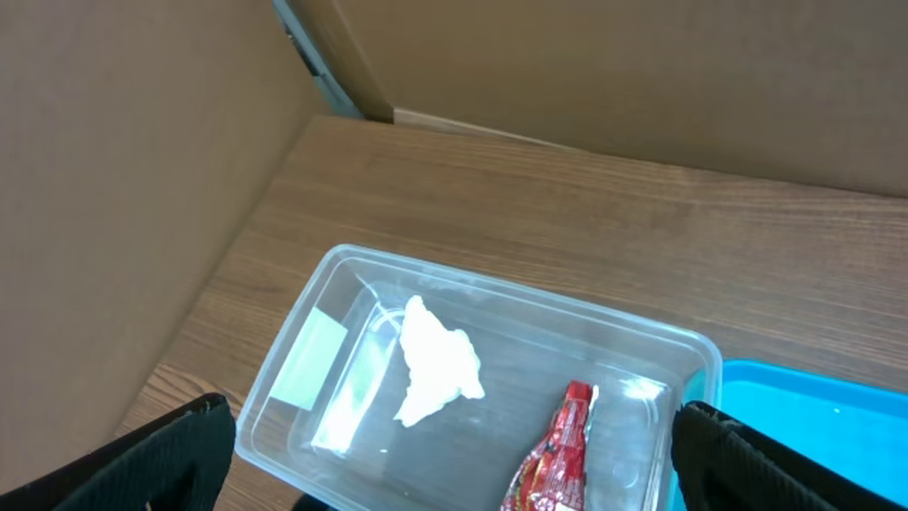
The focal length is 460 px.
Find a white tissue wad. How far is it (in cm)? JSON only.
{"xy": [440, 355], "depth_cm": 39.3}
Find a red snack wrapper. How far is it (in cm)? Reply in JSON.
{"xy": [546, 488], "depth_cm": 34.4}
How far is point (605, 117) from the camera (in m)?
0.489
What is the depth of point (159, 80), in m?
0.471
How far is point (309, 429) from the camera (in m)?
0.422
